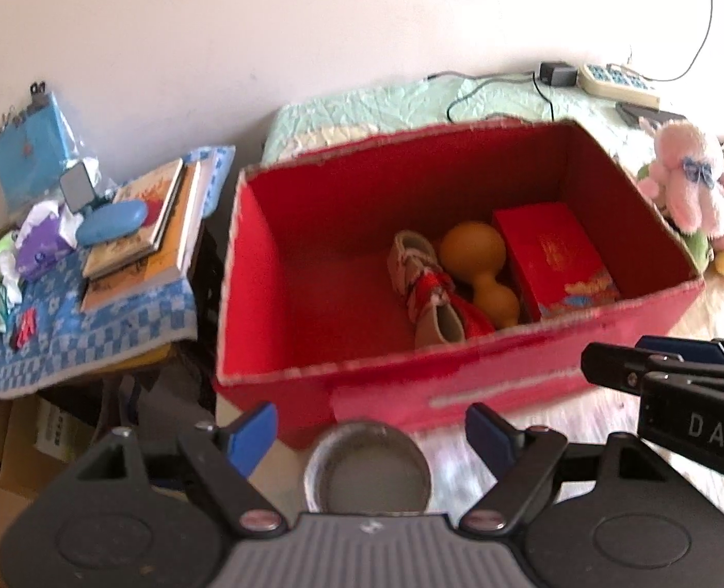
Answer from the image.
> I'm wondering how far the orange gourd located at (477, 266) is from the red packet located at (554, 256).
7.1 centimeters
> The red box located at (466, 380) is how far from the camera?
20.7 centimeters
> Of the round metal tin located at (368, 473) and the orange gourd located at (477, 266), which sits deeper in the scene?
the orange gourd
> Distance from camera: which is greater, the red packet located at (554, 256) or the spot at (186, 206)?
the spot at (186, 206)
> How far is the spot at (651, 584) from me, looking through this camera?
3.2 centimeters
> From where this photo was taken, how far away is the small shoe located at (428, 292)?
29.7 centimeters
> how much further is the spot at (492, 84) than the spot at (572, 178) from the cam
28.4 centimeters
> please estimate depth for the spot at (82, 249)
57.0 centimeters
